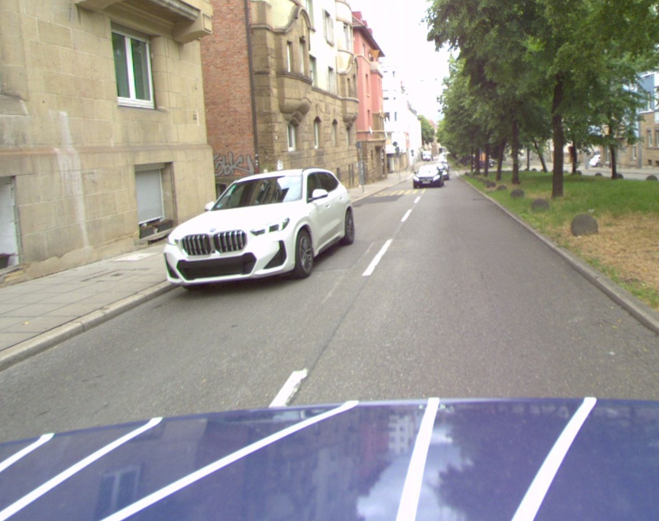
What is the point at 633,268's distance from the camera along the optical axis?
593 cm

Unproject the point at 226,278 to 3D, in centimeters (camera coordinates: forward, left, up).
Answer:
(643, 119, -17)

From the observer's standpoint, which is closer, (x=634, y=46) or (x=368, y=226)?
(x=634, y=46)

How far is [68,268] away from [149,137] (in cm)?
346

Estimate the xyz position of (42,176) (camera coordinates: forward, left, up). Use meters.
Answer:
(8.64, 4.46, 1.47)

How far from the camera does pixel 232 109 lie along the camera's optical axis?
1828 centimetres

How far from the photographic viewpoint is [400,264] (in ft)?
25.7

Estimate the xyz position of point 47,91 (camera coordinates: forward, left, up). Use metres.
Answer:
(8.67, 4.59, 2.91)

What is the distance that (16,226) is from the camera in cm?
829

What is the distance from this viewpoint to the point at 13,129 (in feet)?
26.9

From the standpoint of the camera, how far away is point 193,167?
1290 centimetres

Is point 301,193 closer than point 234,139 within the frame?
Yes

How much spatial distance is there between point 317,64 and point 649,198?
1803 cm

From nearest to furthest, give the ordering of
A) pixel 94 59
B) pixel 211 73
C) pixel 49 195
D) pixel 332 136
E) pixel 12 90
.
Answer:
pixel 12 90
pixel 49 195
pixel 94 59
pixel 211 73
pixel 332 136

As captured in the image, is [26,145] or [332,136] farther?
[332,136]

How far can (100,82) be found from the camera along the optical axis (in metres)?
9.78

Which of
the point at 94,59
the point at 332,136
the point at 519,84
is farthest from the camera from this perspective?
the point at 332,136

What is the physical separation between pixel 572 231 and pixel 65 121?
985cm

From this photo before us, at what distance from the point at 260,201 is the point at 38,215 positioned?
10.9 ft

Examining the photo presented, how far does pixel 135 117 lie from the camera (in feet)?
35.3

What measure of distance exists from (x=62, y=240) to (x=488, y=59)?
11.1 meters

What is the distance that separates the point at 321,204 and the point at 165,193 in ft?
19.3

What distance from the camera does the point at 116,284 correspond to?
8575 mm
